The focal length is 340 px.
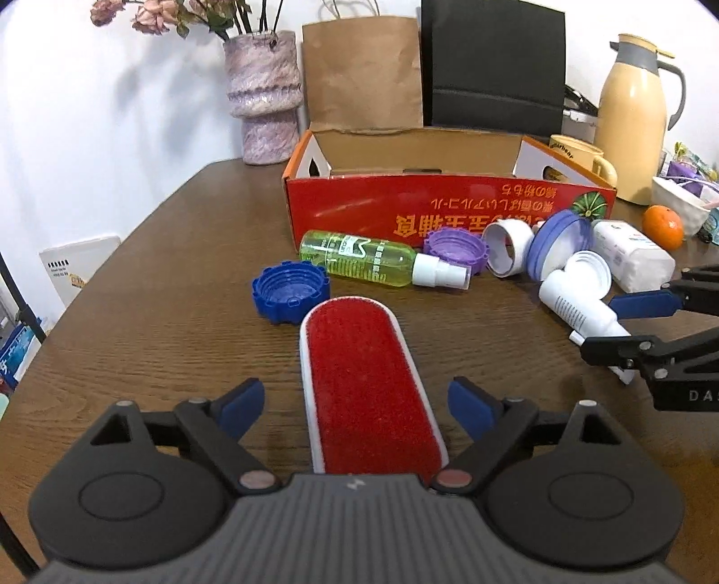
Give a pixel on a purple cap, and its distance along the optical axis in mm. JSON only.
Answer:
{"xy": [456, 247], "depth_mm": 258}

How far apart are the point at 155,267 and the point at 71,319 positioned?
0.106 meters

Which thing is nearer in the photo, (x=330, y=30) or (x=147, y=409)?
(x=147, y=409)

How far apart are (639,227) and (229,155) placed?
77.6 cm

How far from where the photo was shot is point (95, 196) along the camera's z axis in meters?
0.661

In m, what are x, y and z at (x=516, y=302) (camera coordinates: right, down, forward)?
(0.119, 0.002, 0.234)

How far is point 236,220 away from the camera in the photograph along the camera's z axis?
14.26 inches

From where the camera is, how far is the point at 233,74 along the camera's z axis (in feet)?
1.428

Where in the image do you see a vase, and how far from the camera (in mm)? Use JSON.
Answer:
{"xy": [265, 94], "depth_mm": 457}

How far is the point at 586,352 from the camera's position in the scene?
16.7 centimetres

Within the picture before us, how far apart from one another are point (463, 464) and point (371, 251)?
0.190m

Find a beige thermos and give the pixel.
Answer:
(634,117)

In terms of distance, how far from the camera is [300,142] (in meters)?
0.358

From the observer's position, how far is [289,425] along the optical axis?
166 mm

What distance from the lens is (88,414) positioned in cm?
16.1

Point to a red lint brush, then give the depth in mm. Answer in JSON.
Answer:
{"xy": [364, 386], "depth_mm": 147}

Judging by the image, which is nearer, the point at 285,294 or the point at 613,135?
the point at 285,294

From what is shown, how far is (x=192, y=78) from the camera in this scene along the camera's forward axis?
1.712 ft

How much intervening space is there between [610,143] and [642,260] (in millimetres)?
355

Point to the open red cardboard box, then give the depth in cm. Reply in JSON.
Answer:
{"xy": [449, 207], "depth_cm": 27.2}

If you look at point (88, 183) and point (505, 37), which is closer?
point (505, 37)

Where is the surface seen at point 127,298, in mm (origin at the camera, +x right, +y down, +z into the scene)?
(-213, -1, 258)

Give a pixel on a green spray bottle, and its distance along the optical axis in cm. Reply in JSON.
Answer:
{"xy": [364, 258], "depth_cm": 24.1}
